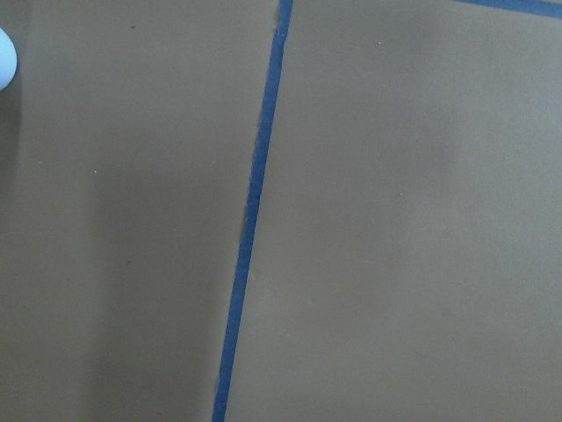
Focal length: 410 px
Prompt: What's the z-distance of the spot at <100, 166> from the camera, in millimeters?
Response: 310 millimeters

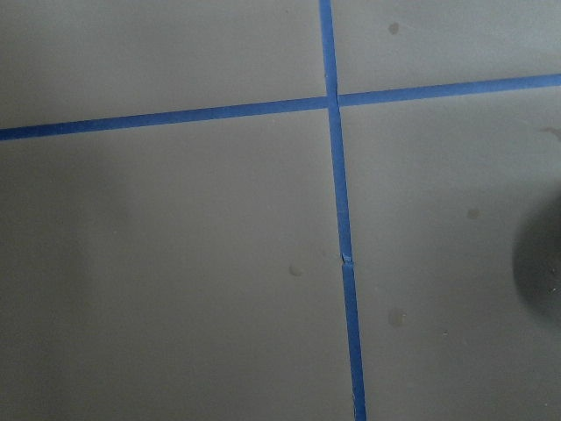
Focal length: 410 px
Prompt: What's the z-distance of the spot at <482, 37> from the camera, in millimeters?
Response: 330 millimeters

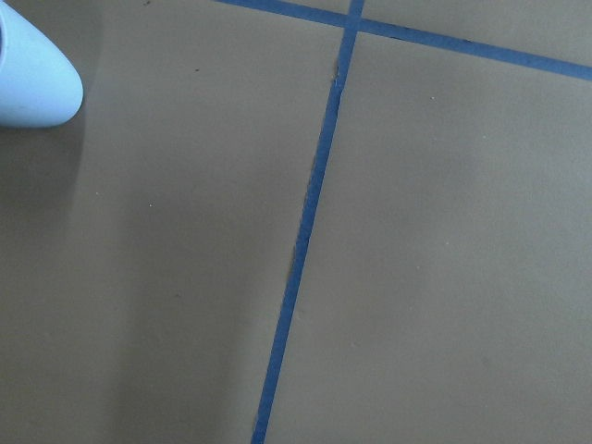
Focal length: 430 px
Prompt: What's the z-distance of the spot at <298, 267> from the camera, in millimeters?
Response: 334 millimeters

